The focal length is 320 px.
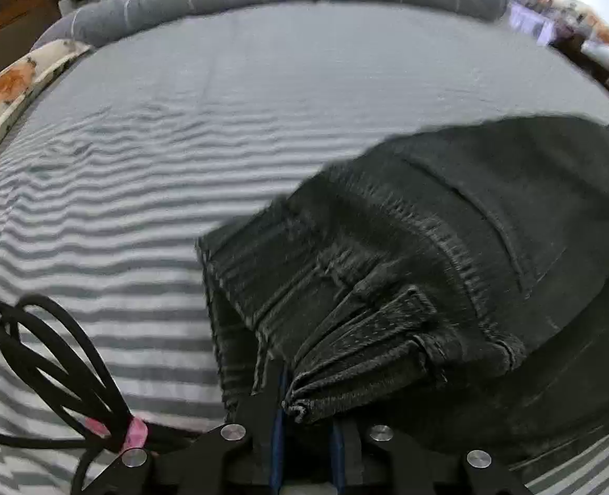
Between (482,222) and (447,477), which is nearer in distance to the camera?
(447,477)

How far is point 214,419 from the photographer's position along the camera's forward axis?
0.446 feet

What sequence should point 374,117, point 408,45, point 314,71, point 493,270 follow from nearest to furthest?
point 493,270, point 374,117, point 314,71, point 408,45

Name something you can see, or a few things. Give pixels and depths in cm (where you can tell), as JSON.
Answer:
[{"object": "bed", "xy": [250, 115], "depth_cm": 29.1}, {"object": "bunched waistband", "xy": [355, 350], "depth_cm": 9.7}, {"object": "black cable", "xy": [41, 350]}]

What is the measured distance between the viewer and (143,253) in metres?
0.196

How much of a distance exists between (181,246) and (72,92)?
0.503m

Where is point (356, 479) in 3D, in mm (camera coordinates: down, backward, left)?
(51, -58, -12)

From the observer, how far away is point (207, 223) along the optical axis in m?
0.209

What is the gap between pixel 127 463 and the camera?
2.16 inches

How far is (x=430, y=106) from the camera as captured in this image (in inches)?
12.05

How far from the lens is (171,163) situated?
251 mm

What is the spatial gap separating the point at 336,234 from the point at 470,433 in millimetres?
114

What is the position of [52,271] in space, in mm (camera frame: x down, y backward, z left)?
(12, -189, 191)

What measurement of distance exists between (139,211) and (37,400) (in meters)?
0.154

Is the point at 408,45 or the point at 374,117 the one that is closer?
the point at 374,117

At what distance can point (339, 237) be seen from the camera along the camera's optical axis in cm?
13.1

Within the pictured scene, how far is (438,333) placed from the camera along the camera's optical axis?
0.097m

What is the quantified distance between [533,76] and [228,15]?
682 mm
